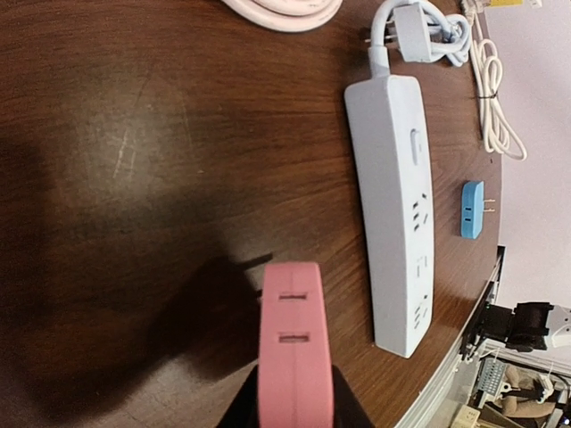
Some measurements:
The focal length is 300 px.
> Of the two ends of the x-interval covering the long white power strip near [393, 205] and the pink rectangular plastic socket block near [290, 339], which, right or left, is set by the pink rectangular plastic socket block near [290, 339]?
Left
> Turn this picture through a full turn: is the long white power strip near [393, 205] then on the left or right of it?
Right
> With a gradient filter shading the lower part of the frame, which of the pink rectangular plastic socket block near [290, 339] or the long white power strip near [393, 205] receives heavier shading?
The pink rectangular plastic socket block
